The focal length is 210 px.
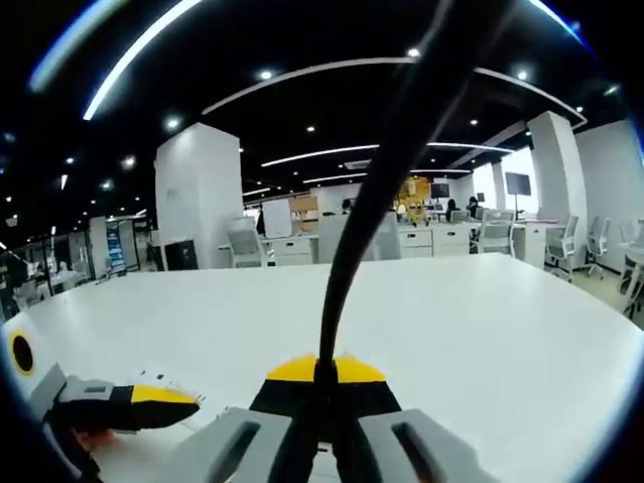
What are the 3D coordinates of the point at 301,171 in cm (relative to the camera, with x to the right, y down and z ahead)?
(-51.6, -178.5, 523.9)

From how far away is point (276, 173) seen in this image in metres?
5.271

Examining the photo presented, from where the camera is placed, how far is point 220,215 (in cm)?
277.7

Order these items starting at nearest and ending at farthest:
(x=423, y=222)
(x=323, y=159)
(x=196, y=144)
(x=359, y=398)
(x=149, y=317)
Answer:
1. (x=359, y=398)
2. (x=149, y=317)
3. (x=423, y=222)
4. (x=196, y=144)
5. (x=323, y=159)

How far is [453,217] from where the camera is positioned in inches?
136.42

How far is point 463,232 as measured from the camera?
1720 millimetres

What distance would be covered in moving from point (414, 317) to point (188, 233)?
114.26 inches

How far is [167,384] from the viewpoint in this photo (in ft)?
0.491

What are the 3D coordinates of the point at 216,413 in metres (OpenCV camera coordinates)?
(-0.095, 0.149, 0.123)

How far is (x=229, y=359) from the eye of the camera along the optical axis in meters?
0.214

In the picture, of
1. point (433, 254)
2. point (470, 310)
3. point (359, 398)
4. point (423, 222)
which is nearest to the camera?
point (359, 398)

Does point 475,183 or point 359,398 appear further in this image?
point 475,183

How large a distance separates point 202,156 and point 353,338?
3043 mm

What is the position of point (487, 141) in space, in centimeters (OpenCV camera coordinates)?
(430.2, -273.9, 387.8)

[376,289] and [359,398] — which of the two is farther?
[376,289]

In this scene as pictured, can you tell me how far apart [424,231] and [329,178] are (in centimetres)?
386.7

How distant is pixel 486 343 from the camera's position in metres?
0.171

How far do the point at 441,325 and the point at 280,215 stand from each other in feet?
6.903

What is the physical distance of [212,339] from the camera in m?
0.263

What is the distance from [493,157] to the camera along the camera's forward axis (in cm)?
442.8

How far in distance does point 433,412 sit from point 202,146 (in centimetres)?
323.9

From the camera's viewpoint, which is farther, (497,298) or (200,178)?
(200,178)

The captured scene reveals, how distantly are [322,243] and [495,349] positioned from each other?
1090 millimetres
